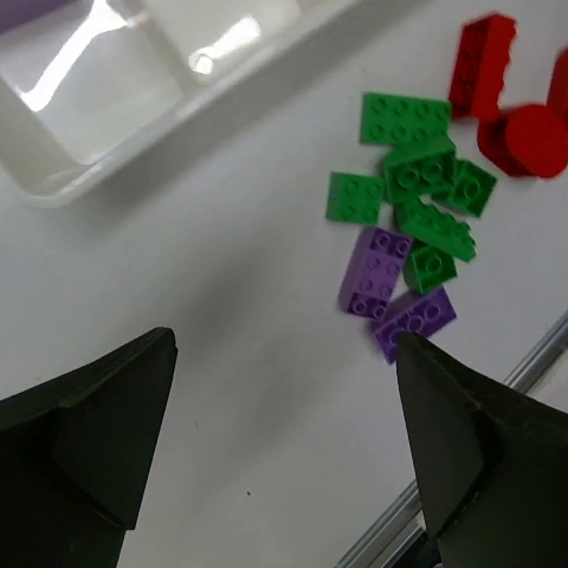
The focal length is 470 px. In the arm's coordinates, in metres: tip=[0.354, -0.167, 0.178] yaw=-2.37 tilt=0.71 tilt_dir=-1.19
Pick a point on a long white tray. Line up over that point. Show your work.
Long white tray: at (63, 97)
Spot straight below the gripper: (214, 257)
Offset right in the image ~ -0.080 m
Offset up in the image ~ 0.094 m
Image right, in the arm's axes = (cos(yaw), sin(yaw)) = (cos(-2.37), sin(-2.37)) = (-0.717, -0.697)
Image up, in the arm's axes = (-sin(yaw), cos(yaw)) = (0.697, -0.717)
Move = offset right * image right + offset up * image up = -0.080 * (-0.717, -0.697) + 0.094 * (0.697, -0.717) = (0.123, -0.012) m
Target = tip + move = (0.354, -0.167) + (0.123, -0.012) = (0.477, -0.179) m
Length of the move = sqrt(0.123**2 + (-0.012)**2) = 0.124 m
Lined up before moving (within 0.02 m)? 0.124 >= 0.02, so no
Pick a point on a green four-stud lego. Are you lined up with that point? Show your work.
Green four-stud lego: at (354, 200)
Spot straight below the gripper: (214, 257)
Offset right in the image ~ 0.089 m
Offset up in the image ~ 0.037 m
Image right, in the arm's axes = (cos(yaw), sin(yaw)) = (cos(-2.37), sin(-2.37)) = (-0.717, -0.697)
Image up, in the arm's axes = (-sin(yaw), cos(yaw)) = (0.697, -0.717)
Move = offset right * image right + offset up * image up = 0.089 * (-0.717, -0.697) + 0.037 * (0.697, -0.717) = (-0.038, -0.089) m
Target = tip + move = (0.354, -0.167) + (-0.038, -0.089) = (0.316, -0.256) m
Length of the move = sqrt((-0.038)**2 + (-0.089)**2) = 0.097 m
Lined up (within 0.02 m)? 0.097 >= 0.02, so no
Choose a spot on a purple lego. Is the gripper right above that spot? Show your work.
Purple lego: at (381, 253)
Spot straight below the gripper: (214, 257)
Offset right in the image ~ 0.112 m
Offset up in the image ~ 0.000 m
Image right, in the arm's axes = (cos(yaw), sin(yaw)) = (cos(-2.37), sin(-2.37)) = (-0.717, -0.697)
Image up, in the arm's axes = (-sin(yaw), cos(yaw)) = (0.697, -0.717)
Move = offset right * image right + offset up * image up = 0.112 * (-0.717, -0.697) + 0.000 * (0.697, -0.717) = (-0.080, -0.078) m
Target = tip + move = (0.354, -0.167) + (-0.080, -0.078) = (0.274, -0.245) m
Length of the move = sqrt((-0.080)**2 + (-0.078)**2) = 0.112 m
Lined up (within 0.02 m)? 0.112 >= 0.02, so no
